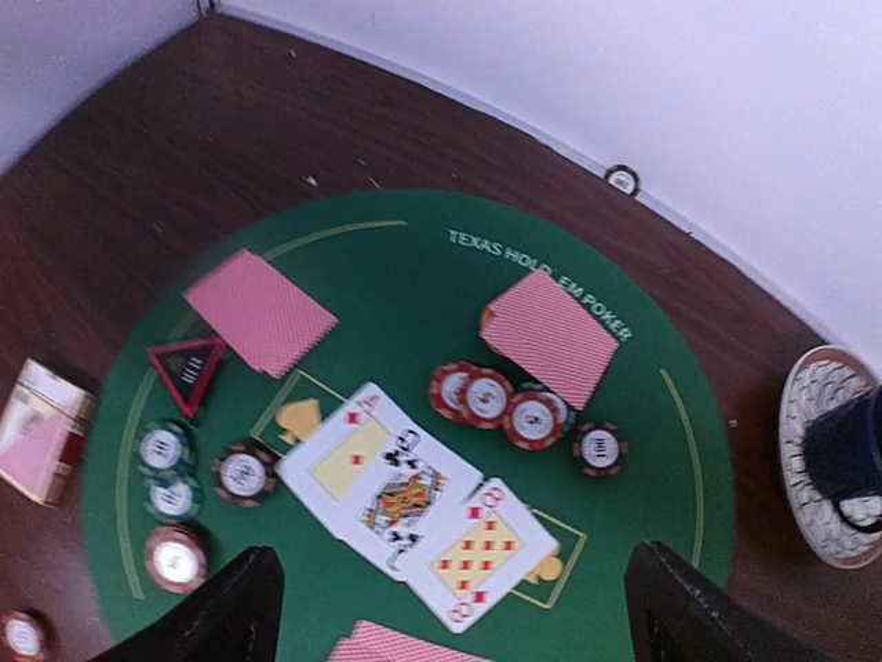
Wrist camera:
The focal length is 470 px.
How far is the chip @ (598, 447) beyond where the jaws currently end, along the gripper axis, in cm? 18.1cm
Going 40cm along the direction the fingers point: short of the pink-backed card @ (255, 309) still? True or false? false
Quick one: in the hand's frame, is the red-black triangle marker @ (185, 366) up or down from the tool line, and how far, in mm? down: 51mm
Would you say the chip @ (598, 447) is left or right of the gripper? right
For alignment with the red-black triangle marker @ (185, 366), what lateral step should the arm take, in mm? left: 182mm
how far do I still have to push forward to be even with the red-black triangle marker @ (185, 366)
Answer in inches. 7.4in
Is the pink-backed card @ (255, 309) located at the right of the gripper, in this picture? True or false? false
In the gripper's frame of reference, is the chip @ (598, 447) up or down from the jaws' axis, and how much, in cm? down: 10.8cm
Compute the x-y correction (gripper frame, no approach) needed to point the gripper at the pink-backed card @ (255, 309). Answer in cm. left: 13.9cm and down: 2.7cm
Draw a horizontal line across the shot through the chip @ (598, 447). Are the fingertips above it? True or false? false
